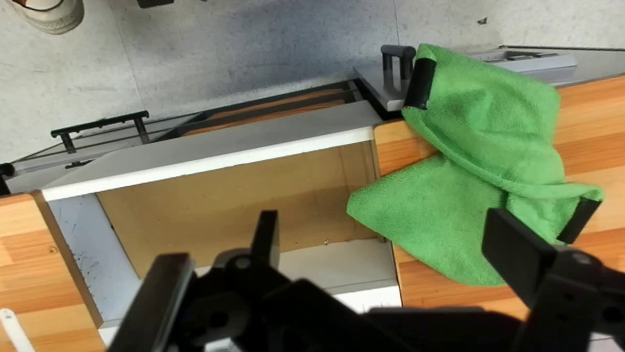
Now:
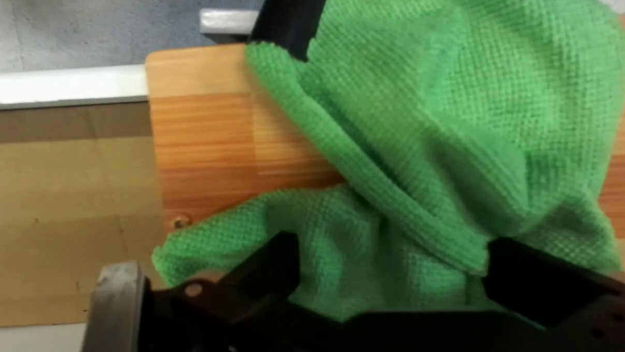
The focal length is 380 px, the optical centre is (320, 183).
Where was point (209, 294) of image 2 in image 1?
on the gripper
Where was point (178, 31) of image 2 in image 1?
[251, 33]
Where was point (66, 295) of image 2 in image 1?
[289, 236]
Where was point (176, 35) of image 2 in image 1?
[250, 37]
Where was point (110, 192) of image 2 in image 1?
[311, 179]
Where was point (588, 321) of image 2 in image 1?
on the gripper
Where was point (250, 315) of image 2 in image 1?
on the gripper
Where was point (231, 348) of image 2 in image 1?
on the gripper
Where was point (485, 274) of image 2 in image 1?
on the gripper
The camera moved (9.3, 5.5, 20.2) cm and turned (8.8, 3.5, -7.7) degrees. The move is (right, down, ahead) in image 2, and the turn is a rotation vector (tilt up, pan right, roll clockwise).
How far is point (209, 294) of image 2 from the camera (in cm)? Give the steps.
In image 1: it moves with the camera, so can't triangulate
Depth ≈ 9.8 cm
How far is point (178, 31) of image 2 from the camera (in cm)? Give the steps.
In image 1: (251, 33)
Lens distortion: small
Without the rotation = (251, 33) rotated by (-8.8, -3.5, 7.7) degrees = (247, 87)
Disparity in x = 247 − 178 = 69 px
Pixels from centre = 247 − 320 = -73 px
Depth = (focal length × move right − pixels from centre × move ahead) / disparity = (380 × 9.3 − (-73) × 20.2) / 69 = (3534 − (-1474.6)) / 69 = 5008.6 / 69 = 72.6 cm
